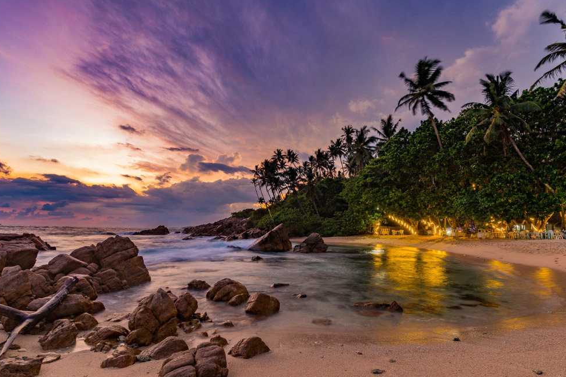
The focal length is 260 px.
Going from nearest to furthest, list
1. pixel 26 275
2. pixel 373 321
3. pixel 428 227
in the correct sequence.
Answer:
pixel 373 321 < pixel 26 275 < pixel 428 227

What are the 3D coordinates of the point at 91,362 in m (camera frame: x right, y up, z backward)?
(-3.30, -3.06, -4.74)

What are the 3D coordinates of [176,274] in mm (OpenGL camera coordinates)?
(-6372, -5319, -16406)

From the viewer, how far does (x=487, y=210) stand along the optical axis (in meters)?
23.2

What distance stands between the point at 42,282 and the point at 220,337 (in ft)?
24.0

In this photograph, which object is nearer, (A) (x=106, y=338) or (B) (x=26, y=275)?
(A) (x=106, y=338)

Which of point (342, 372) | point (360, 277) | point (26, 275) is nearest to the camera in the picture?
point (342, 372)

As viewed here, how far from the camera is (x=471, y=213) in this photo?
24.0m

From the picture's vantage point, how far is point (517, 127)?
25.3 meters

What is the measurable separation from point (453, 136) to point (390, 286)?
24.7 meters

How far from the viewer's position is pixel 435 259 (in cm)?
1904

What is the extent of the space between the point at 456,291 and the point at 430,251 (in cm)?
1655

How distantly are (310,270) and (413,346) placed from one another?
12.7 meters

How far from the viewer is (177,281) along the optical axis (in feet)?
46.9

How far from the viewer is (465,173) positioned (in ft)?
86.1

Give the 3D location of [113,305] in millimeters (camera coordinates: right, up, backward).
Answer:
(-5779, -4086, -9432)

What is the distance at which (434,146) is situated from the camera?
30601 mm

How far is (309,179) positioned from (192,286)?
1721 inches

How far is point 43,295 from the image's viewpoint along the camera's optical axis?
8774 millimetres

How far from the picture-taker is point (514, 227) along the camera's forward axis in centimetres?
2756

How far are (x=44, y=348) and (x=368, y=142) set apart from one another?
5329cm

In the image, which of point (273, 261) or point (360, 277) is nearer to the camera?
point (360, 277)

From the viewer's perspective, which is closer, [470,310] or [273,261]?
[470,310]
